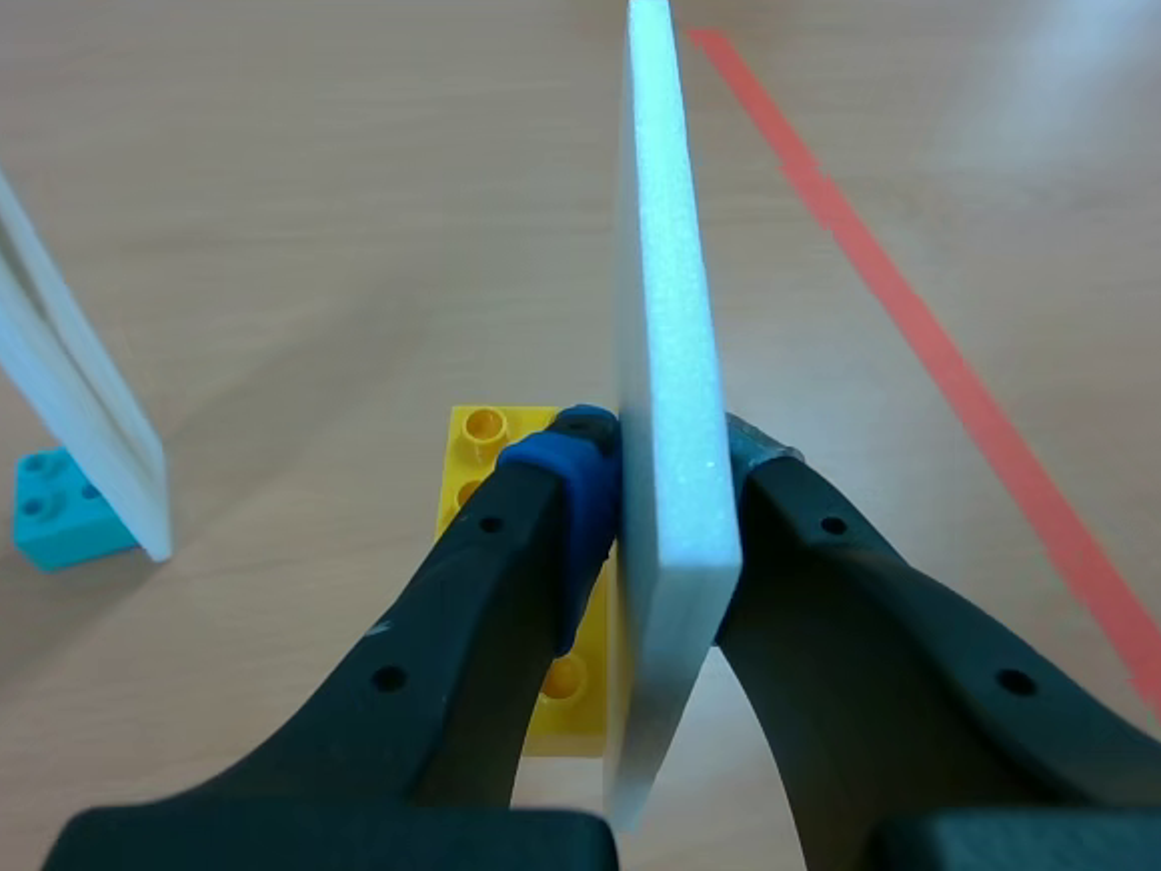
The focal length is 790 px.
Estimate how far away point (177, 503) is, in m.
0.256
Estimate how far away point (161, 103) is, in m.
0.396
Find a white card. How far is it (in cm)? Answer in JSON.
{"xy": [667, 391], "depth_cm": 8.2}
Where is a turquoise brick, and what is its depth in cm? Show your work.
Position in the image: (61, 505)
Opposite edges: (16, 467), (90, 560)
Size in pixels = √((90 − 16)² + (560 − 467)²) = 119 px
Physical size ≈ 3.5 cm
Depth = focal length × physical size / size in pixels = 790 × 3.5 / 119 = 23.2 cm
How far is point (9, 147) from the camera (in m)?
0.365
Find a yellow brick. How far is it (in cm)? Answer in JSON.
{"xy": [567, 715], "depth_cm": 12.9}
